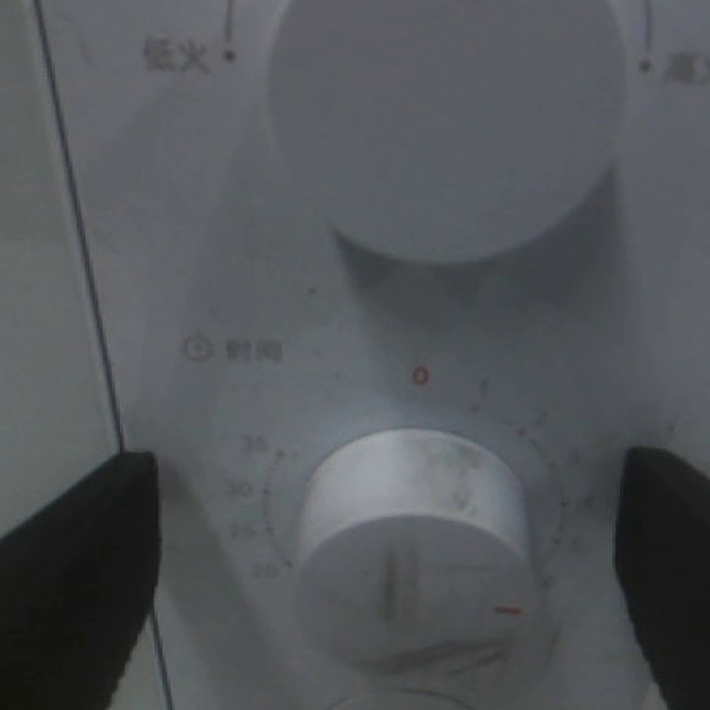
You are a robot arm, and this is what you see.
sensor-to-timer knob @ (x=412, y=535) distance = 0.11 meters
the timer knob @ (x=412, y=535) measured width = 0.04 meters
